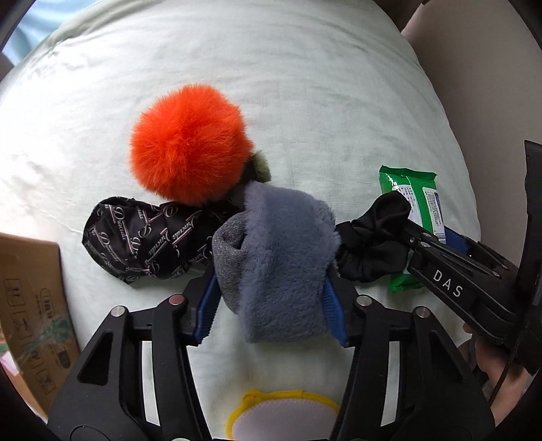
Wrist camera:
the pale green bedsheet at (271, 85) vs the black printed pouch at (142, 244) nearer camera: black printed pouch
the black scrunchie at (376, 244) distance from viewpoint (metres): 0.132
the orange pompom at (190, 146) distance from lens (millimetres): 88
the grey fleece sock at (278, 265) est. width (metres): 0.052
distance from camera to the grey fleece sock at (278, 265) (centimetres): 8.9
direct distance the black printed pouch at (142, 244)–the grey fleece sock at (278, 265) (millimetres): 78
